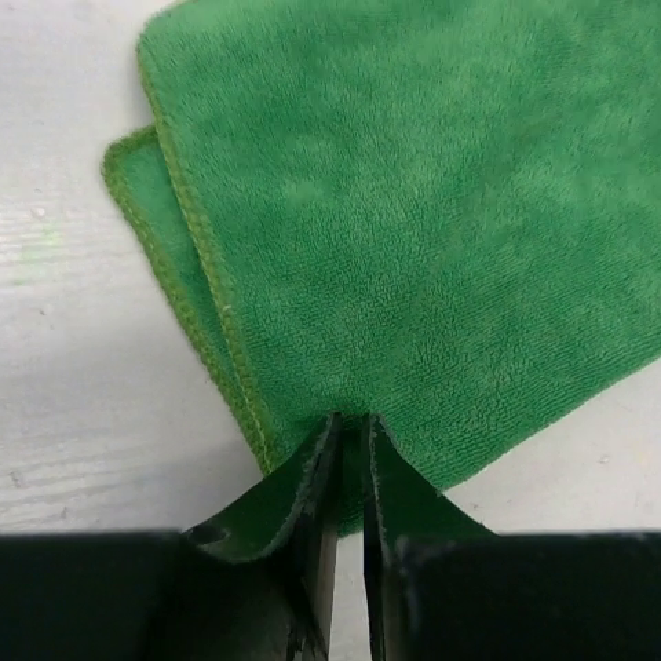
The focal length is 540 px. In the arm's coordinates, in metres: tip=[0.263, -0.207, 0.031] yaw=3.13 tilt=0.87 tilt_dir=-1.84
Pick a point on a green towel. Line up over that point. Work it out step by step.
Green towel: at (437, 214)
Spot straight below the gripper: (338, 413)
Gap right in the picture ≈ 0.024 m
Gap up in the picture ≈ 0.059 m
Picture right, in the arm's axes = (cos(yaw), sin(yaw)) = (cos(3.13), sin(3.13)) = (-1.000, 0.012)
Picture up, in the arm's axes = (-sin(yaw), cos(yaw)) = (-0.012, -1.000)
Move = gap right × picture right + gap up × picture up = 0.024 × (-1.000, 0.012) + 0.059 × (-0.012, -1.000) = (-0.025, -0.059) m
New position = tip + move = (0.263, -0.207) + (-0.025, -0.059) = (0.238, -0.266) m
Distance to move = √((-0.025)² + (-0.059)²) = 0.064 m
Lined up before moving (within 0.02 m)? 0.064 ≥ 0.02, so no
